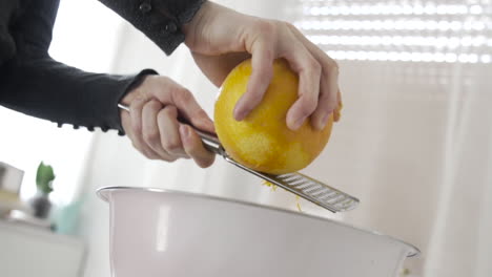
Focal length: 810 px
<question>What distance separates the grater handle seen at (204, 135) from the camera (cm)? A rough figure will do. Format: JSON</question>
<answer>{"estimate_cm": 72}</answer>
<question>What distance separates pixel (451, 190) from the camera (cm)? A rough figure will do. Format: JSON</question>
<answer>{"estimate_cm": 103}</answer>
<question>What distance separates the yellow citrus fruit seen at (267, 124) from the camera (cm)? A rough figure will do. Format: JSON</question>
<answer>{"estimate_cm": 61}</answer>
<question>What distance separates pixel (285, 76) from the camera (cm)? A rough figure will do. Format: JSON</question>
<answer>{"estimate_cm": 63}</answer>
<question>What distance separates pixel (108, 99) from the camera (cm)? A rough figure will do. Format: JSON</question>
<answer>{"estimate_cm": 84}</answer>
